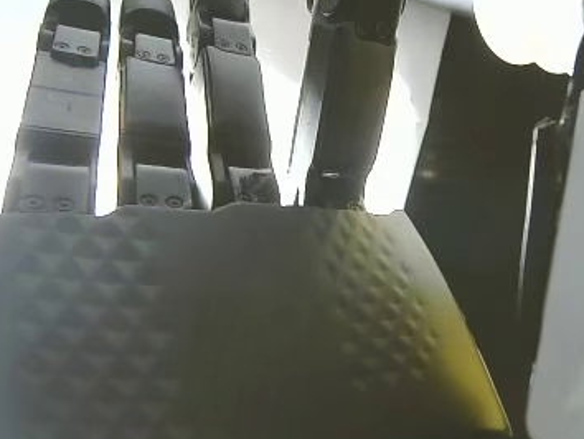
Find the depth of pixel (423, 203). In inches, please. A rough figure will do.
Approximately 26in.

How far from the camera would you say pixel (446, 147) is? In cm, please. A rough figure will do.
Approximately 65cm.

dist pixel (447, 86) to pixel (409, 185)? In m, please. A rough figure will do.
Approximately 0.13m.

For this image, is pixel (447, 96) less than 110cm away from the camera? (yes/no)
Yes.

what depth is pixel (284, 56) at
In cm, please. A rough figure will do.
Approximately 44cm.

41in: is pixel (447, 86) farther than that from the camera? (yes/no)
No.

